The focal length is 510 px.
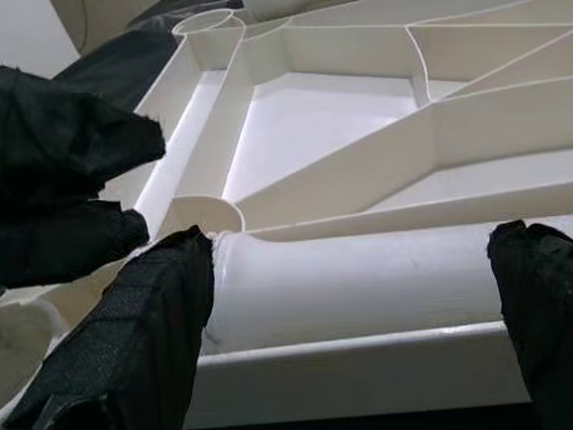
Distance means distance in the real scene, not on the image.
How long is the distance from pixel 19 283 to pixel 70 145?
0.128 ft

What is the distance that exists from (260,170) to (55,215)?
0.17 meters

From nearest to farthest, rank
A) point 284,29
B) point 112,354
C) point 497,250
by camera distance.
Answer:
point 112,354 < point 497,250 < point 284,29

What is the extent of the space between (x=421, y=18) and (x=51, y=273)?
31.8cm

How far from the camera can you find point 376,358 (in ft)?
0.44

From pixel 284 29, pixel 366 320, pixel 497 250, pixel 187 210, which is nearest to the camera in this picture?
pixel 497 250

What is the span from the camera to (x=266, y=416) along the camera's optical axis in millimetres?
157

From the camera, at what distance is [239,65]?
352 mm

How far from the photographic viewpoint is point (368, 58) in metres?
0.33

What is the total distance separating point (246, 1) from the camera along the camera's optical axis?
0.39 m

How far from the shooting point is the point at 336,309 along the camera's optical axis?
0.14m

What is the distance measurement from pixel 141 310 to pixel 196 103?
328mm

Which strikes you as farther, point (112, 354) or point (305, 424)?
point (305, 424)

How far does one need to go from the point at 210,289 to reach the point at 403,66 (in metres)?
0.25

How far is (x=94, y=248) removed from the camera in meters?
0.12

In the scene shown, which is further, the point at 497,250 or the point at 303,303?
the point at 303,303

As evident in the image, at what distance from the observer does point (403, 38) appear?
0.31m

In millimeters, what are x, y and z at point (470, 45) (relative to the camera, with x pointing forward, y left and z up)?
(282, -104, 96)

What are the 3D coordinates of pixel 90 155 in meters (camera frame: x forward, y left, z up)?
(0.096, 0.036, 0.011)

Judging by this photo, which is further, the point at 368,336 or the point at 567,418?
the point at 368,336

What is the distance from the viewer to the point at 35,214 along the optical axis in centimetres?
10.6

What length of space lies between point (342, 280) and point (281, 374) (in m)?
0.03

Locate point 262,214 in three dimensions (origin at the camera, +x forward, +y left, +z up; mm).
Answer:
(203, 9, 0)
